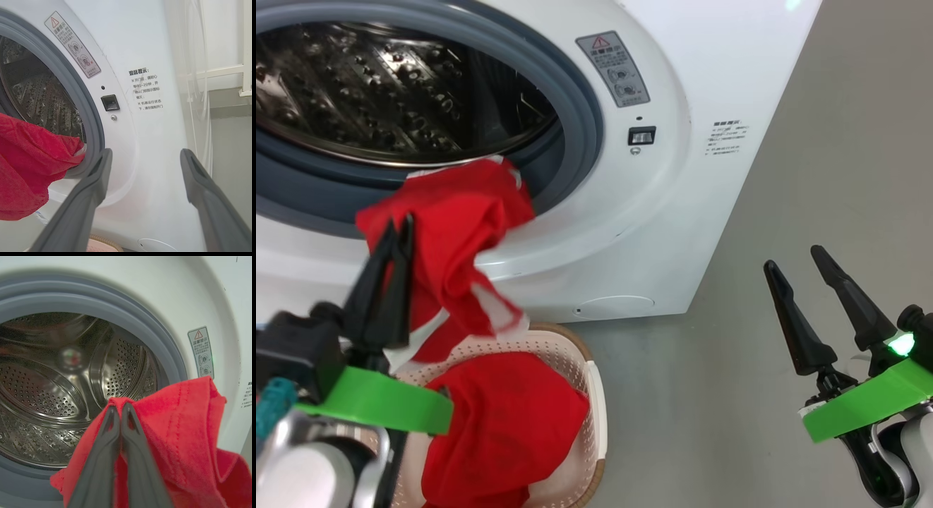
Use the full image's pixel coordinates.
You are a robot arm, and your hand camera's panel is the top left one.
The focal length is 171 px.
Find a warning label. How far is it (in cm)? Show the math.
Pixel: (73, 45)
Edge pixels: (50, 16), (96, 74)
Apparent size = √((96 − 50)² + (74 − 16)²) = 74 px
Physical size ≈ 8.4 cm
Distance = focal length × physical size / apparent size = 171 × 8.4 / 74 = 19.4 cm
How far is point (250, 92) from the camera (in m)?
0.894
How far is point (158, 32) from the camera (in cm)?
15.4
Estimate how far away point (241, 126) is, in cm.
86.3
